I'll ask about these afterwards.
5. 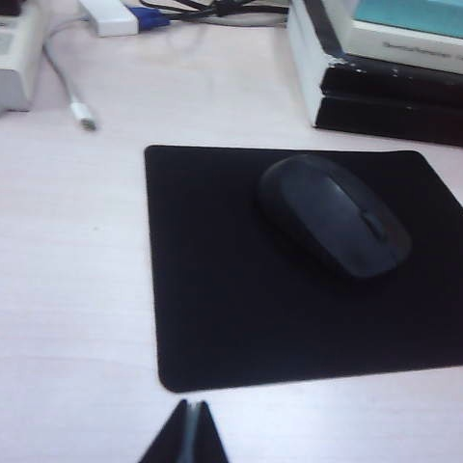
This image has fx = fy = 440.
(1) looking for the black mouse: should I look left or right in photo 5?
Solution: right
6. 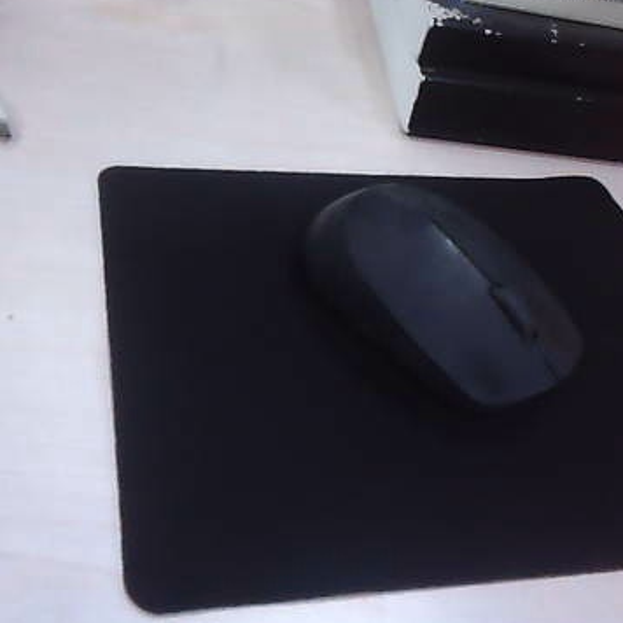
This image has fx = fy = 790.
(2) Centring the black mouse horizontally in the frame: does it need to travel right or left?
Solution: left
